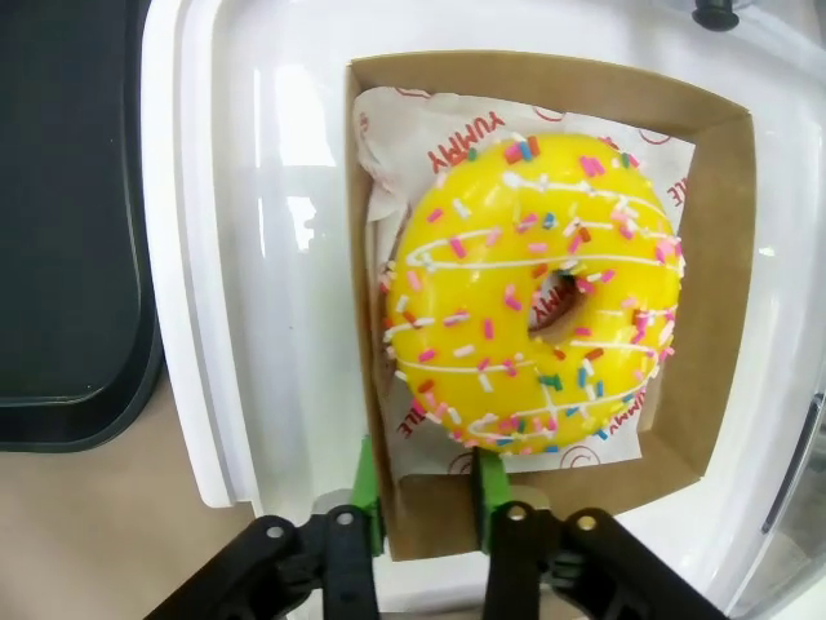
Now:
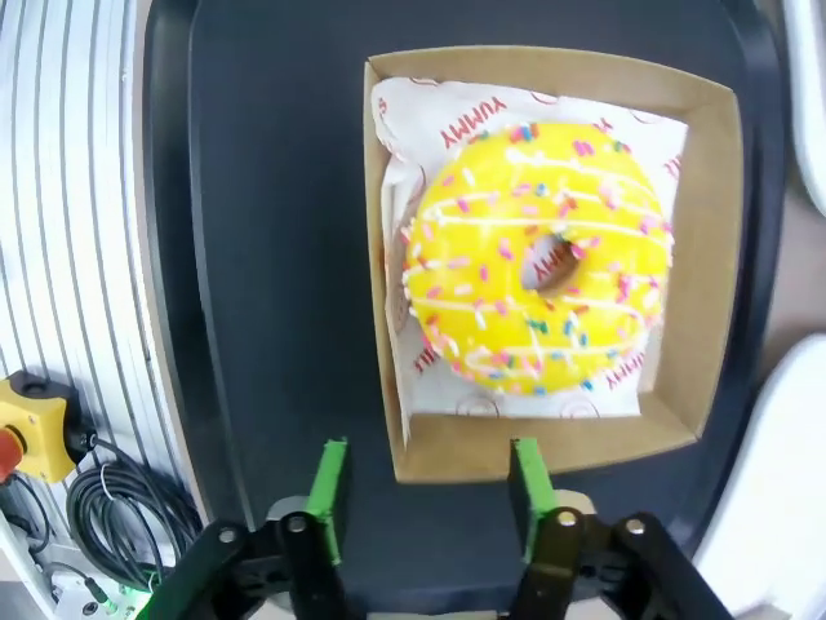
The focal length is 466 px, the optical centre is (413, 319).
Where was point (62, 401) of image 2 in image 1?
out of view
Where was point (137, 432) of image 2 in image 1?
out of view
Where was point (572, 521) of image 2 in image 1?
on the gripper
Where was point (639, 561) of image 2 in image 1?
on the gripper
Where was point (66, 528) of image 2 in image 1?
out of view
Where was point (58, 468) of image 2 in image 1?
out of view
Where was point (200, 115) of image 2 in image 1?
out of view
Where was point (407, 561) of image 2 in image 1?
out of view
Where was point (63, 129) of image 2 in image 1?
out of view
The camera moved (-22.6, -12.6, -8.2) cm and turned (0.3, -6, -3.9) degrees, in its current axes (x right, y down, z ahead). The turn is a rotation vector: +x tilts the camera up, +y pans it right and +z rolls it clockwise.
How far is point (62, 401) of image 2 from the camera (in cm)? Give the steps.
In image 1: out of view, so can't triangulate
Estimated depth ≈ 30.7 cm
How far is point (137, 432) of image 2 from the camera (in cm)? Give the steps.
In image 1: out of view, so can't triangulate
Estimated depth ≈ 34.3 cm
